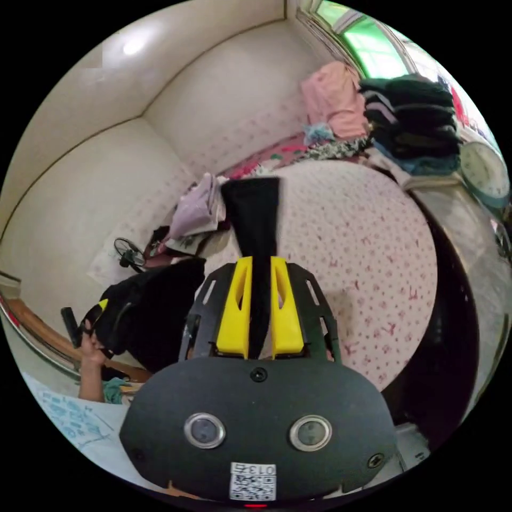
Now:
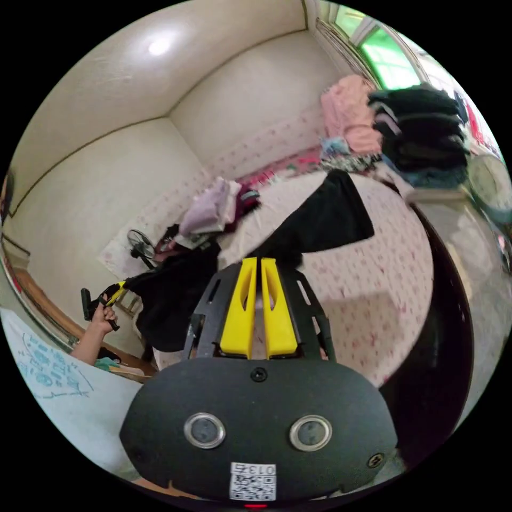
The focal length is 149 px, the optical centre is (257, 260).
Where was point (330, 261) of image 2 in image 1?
[339, 254]
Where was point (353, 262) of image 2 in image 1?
[362, 253]
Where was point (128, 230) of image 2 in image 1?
[114, 239]
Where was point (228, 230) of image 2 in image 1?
[222, 229]
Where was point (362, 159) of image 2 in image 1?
[349, 145]
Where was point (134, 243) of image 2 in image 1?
[122, 252]
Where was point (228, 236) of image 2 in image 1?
[223, 235]
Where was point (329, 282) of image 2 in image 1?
[342, 276]
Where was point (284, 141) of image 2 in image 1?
[265, 130]
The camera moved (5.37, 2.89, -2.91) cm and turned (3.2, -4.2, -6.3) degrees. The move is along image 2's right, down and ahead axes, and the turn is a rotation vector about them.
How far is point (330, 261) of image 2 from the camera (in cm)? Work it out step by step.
Same point in image 1: (339, 254)
Lens distortion: too large to triangulate
Depth by eye ≈ 42.2 cm
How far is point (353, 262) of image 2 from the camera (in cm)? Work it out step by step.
Same point in image 1: (362, 253)
Lens distortion: too large to triangulate
Depth by eye ≈ 37.7 cm
